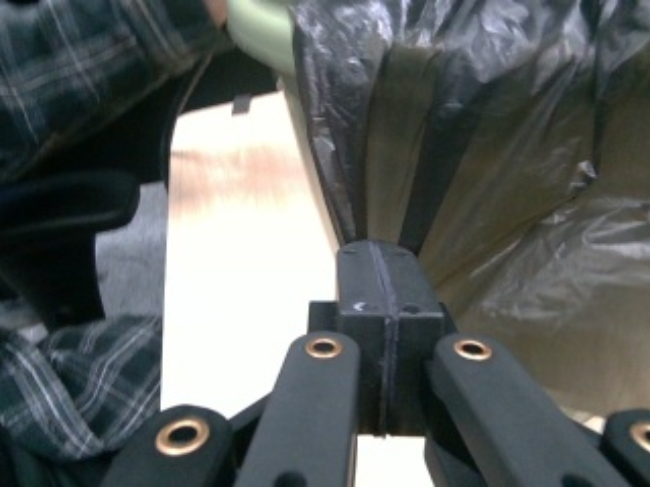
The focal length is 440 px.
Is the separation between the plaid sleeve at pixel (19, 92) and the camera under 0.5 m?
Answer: Yep
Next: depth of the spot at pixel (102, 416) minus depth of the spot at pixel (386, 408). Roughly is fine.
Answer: 0.25 m
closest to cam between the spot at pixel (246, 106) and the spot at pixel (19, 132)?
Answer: The spot at pixel (19, 132)
